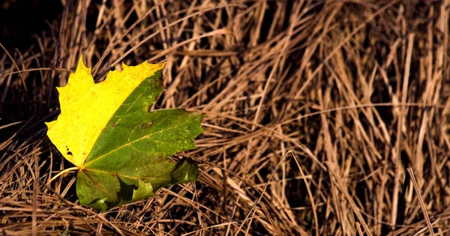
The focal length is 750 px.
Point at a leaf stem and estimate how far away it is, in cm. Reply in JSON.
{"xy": [64, 171], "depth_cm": 55.3}
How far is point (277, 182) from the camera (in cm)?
67.2
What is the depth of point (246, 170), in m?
0.68
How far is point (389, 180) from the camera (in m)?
0.71
